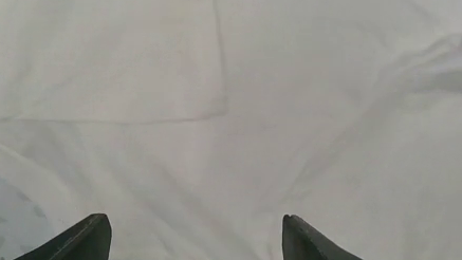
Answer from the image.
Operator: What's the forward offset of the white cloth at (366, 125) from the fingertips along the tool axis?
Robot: ~13.8 centimeters
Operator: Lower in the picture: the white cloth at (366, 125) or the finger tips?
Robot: the finger tips
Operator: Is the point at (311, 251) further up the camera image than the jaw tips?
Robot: no
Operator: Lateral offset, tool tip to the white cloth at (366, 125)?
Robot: 12.0 centimeters to the right
